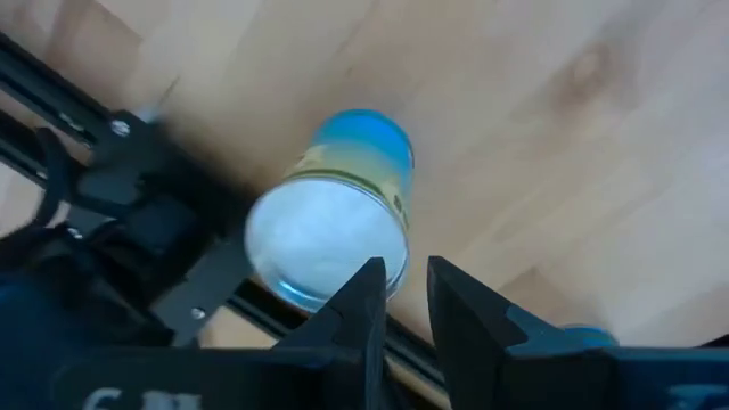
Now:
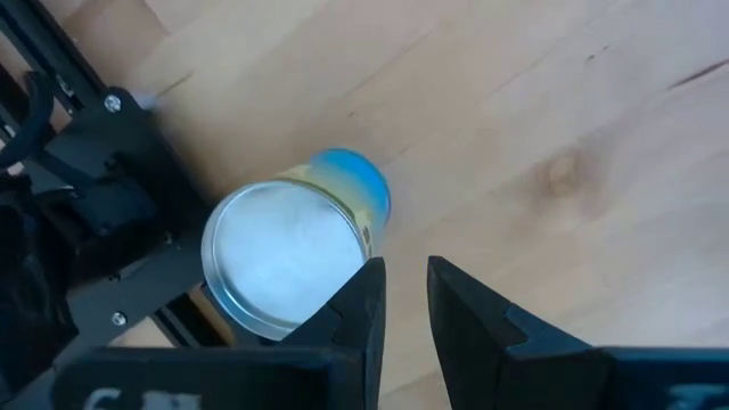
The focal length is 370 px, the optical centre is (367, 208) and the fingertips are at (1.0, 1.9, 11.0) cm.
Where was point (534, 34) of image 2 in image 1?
out of view
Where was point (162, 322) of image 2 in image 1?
[237, 308]
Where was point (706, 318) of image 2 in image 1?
out of view
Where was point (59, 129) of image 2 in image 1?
[84, 165]
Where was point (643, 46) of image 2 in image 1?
out of view
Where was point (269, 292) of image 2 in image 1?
[320, 274]
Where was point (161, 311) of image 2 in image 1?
[231, 299]
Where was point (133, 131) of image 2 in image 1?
[148, 148]
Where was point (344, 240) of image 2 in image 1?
[375, 215]
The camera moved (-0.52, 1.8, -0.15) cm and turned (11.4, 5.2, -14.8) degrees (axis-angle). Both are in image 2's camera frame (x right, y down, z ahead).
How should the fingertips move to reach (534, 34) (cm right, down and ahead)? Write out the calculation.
In image 1: out of view, so can't triangulate
Depth ≈ 19.5 cm
Right of the camera ≈ 8.9 cm
Down from the camera ≈ -9.3 cm
Offset = (right, down, depth) − fingertips = (8.9, -9.3, 19.5) − (1.0, 1.9, 11.0) = (7.9, -11.2, 8.5) cm
Between the fingers? no
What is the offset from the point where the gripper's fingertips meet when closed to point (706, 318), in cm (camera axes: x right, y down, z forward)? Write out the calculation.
In image 1: out of view, so can't triangulate
Depth ≈ 22.2 cm
Right of the camera ≈ 20.6 cm
Down from the camera ≈ 6.7 cm
Offset = (right, down, depth) − fingertips = (20.6, 6.7, 22.2) − (1.0, 1.9, 11.0) = (19.6, 4.8, 11.2) cm
Between the fingers? no
